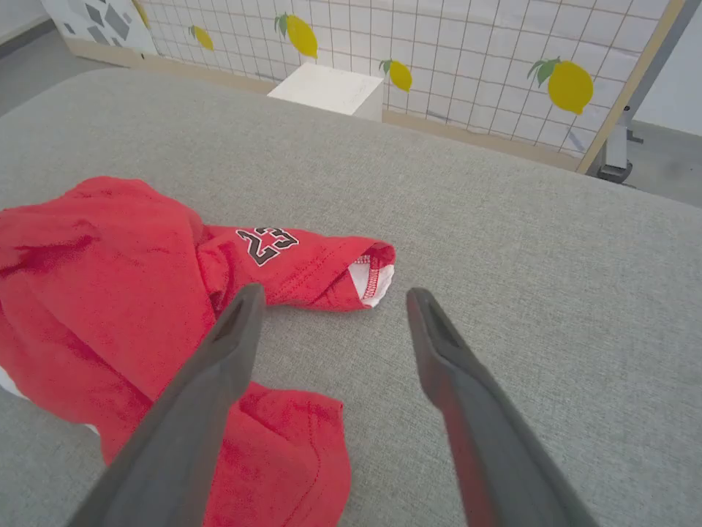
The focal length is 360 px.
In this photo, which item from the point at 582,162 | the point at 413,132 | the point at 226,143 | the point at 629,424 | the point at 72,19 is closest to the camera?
the point at 629,424

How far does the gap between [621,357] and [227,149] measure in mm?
343

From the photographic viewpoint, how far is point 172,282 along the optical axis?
0.624 ft

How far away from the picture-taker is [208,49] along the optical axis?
3.353 feet

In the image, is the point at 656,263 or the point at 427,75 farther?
the point at 427,75

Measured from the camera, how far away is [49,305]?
0.193m

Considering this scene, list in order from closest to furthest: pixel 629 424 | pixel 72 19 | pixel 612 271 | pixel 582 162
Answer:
pixel 629 424 < pixel 612 271 < pixel 582 162 < pixel 72 19

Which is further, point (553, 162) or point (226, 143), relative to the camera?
point (553, 162)

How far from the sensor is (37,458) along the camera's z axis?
189mm

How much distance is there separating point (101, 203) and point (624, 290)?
0.344m

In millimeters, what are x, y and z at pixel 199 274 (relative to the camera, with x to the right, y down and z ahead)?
(-84, 6, 196)

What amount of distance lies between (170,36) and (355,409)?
127.8 cm

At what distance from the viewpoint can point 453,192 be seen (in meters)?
0.304

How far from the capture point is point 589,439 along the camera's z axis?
0.625 ft

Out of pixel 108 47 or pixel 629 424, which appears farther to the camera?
pixel 108 47

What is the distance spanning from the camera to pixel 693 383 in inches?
8.18

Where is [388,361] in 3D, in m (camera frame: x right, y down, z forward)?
(0.022, 0.057, 0.216)

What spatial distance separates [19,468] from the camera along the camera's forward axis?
18.7 centimetres

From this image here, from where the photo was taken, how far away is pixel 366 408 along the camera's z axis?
20.0cm

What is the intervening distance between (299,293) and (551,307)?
0.159 meters

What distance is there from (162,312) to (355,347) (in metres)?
0.111

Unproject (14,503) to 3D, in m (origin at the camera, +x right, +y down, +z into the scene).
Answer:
(-0.185, 0.133, 0.178)

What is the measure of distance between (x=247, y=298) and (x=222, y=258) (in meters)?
0.122
